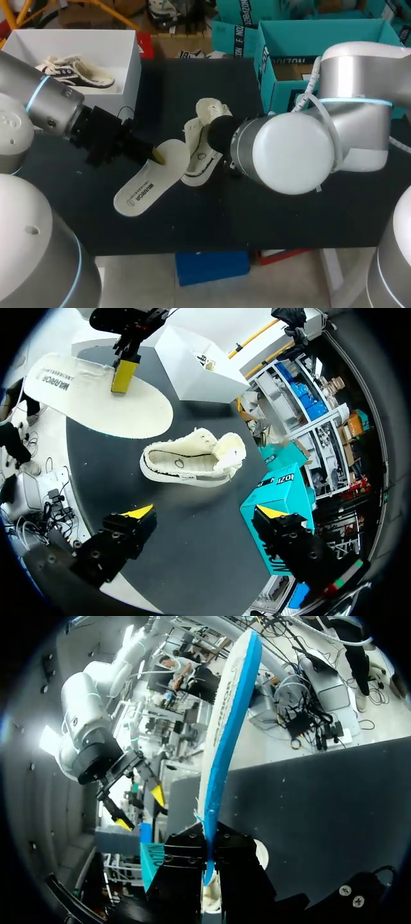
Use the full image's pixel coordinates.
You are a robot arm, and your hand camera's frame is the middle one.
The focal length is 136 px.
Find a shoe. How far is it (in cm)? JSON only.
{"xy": [192, 458], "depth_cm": 34.8}
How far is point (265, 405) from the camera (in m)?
2.079
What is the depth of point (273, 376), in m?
1.734
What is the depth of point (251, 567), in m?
0.337
